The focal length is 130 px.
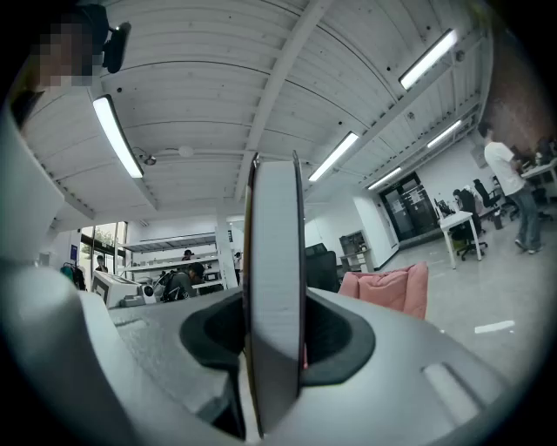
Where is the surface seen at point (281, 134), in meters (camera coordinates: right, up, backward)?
(0.037, 1.464, -1.888)

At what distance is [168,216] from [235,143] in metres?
2.343

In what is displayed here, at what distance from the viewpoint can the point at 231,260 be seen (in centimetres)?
273.9

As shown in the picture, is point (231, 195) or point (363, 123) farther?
point (231, 195)

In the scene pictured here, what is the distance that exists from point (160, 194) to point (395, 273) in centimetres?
380.8

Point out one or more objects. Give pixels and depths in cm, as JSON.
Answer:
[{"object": "book", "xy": [273, 262], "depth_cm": 8.9}]

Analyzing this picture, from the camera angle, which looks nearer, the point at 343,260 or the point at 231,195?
the point at 231,195

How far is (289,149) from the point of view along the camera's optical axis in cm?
223.8

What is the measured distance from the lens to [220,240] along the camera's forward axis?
2811 millimetres

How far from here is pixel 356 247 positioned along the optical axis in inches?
148.56

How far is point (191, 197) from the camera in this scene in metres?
2.742

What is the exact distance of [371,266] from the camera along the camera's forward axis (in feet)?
10.939

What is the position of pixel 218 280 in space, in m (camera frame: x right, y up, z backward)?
(-1.064, -0.993, -2.094)

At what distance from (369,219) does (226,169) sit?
174.98 inches

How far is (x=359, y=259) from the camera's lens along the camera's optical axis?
3.447 meters

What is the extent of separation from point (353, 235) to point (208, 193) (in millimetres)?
4324

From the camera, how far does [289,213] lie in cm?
9.6
